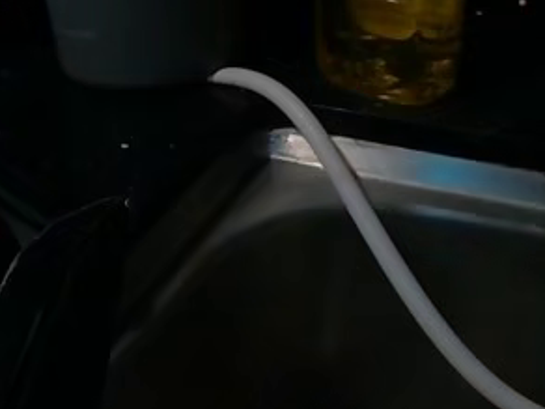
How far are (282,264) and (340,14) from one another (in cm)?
14.5

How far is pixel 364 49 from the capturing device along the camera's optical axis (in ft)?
1.369

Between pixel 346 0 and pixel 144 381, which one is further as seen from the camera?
pixel 346 0

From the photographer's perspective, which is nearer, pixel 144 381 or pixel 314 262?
pixel 144 381

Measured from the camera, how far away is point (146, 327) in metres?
0.320

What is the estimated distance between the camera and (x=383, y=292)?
388 mm

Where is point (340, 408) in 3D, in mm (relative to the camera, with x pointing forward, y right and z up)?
(430, 37, -109)

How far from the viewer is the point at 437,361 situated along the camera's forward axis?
0.400 metres

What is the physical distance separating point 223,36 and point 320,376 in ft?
0.634

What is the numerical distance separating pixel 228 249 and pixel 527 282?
147mm

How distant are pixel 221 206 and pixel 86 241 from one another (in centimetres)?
28.9

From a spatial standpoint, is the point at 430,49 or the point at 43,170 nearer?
the point at 43,170

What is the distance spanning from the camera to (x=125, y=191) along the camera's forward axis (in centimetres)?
34.3

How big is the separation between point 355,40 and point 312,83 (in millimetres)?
36

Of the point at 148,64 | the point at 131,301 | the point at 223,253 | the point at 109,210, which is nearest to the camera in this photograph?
the point at 109,210

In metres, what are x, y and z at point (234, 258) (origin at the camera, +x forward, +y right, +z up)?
(0.369, -0.019, -0.025)

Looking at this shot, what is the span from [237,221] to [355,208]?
0.058 metres

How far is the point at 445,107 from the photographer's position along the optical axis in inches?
16.16

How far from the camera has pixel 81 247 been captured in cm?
9.0

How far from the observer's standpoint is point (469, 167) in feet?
1.260

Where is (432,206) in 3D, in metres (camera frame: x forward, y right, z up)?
(0.382, 0.079, 0.000)

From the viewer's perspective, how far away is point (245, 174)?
15.78 inches

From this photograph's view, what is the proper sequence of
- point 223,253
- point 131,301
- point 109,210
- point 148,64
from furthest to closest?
point 148,64 → point 223,253 → point 131,301 → point 109,210
